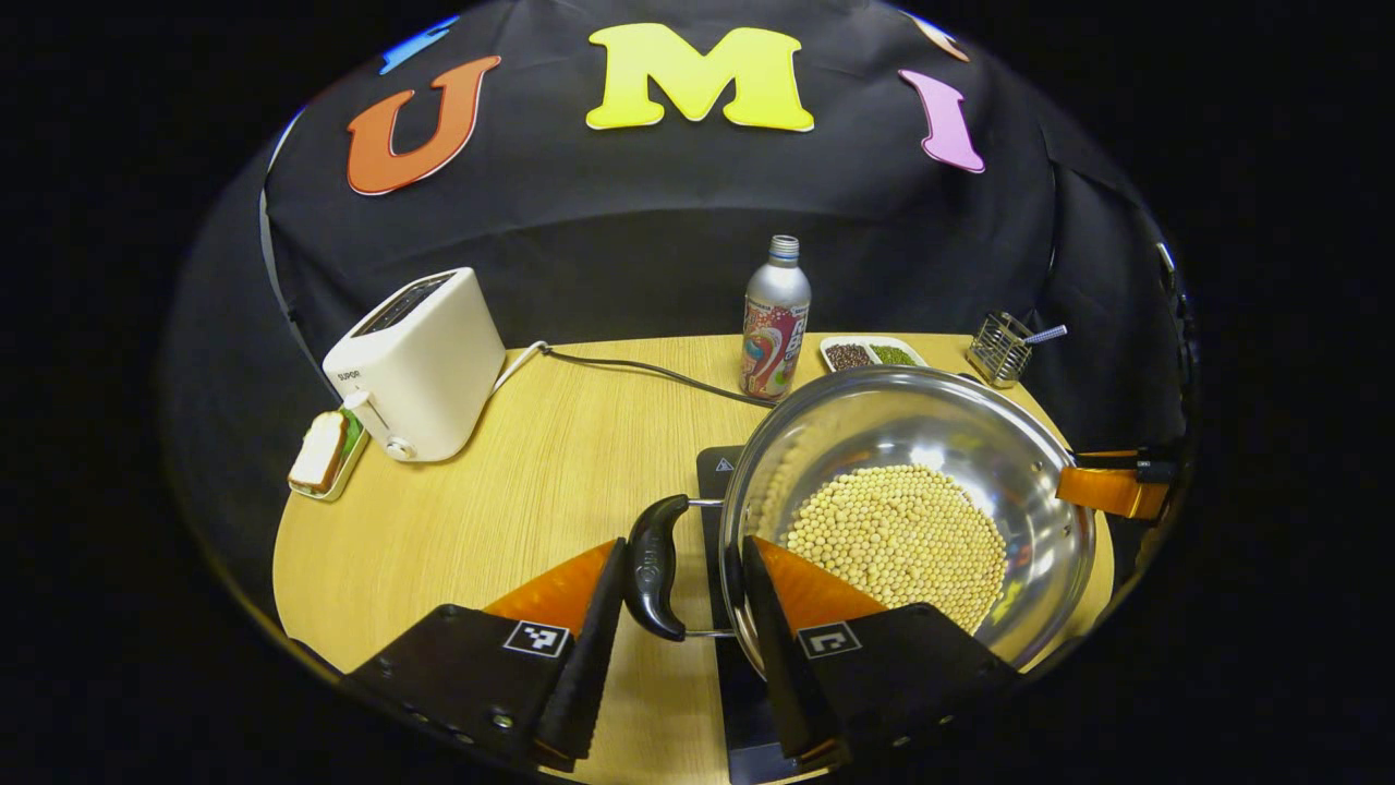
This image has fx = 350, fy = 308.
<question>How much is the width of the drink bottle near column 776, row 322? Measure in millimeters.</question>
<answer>Maybe 58 mm.</answer>
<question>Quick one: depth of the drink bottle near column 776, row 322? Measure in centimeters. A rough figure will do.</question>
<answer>It's about 29 cm away.</answer>
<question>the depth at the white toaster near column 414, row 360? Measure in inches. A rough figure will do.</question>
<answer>Depth: 9 in.</answer>
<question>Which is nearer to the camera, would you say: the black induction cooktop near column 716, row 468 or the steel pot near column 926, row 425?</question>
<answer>Going with the steel pot.</answer>
